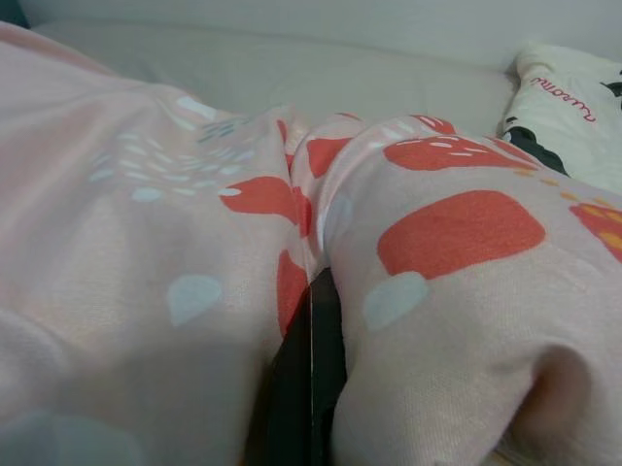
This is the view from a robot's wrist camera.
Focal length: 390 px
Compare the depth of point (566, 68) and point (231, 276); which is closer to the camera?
Point (231, 276) is closer to the camera.

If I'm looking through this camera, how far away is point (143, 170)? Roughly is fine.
Somewhere near 125 mm.

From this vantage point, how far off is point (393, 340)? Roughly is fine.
63 mm or so.

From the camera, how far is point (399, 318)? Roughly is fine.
It's roughly 64 mm from the lens.

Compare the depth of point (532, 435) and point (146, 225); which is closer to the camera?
I'd say point (532, 435).

